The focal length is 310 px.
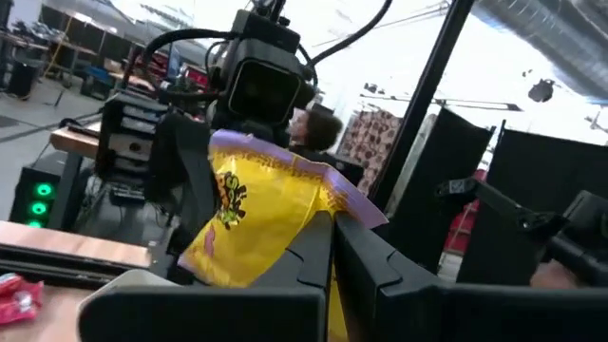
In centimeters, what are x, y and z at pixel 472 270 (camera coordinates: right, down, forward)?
(110.6, 64.2, 202.8)

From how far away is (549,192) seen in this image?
55.16 inches

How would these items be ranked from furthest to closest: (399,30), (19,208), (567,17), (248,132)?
(399,30), (567,17), (19,208), (248,132)

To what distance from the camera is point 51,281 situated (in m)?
0.53

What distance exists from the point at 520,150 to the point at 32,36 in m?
6.07

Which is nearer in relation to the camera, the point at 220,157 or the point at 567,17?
the point at 220,157

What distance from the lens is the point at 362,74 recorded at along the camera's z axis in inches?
185.70

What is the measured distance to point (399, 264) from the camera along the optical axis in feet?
0.22

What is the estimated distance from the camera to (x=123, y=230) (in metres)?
2.26

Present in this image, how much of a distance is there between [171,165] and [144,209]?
282.8 cm

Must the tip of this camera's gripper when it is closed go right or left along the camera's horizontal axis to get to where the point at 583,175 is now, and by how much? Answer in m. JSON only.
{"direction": "right", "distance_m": 1.171}

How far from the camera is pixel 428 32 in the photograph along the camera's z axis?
363.5 cm

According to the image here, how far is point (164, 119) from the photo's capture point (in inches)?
7.16

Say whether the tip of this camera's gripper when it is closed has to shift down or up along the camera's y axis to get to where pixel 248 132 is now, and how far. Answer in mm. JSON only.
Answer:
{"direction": "up", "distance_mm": 49}

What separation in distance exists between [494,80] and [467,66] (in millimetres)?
369

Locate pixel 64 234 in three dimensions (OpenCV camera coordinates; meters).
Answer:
(-0.535, 0.134, 0.674)

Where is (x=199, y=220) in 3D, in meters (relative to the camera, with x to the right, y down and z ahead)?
(-0.050, 0.022, 0.144)

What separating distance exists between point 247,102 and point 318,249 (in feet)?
0.58

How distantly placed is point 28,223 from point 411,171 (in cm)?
249.1

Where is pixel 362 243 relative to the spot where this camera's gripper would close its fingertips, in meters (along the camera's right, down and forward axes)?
(0.004, -0.001, -0.031)

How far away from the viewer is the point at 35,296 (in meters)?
0.49

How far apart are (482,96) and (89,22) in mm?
5505

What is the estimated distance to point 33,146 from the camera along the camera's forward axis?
10.809 feet

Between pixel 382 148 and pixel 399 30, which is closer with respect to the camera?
pixel 382 148

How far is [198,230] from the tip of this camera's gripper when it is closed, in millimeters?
69

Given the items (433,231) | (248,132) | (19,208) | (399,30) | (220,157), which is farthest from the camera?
(399,30)
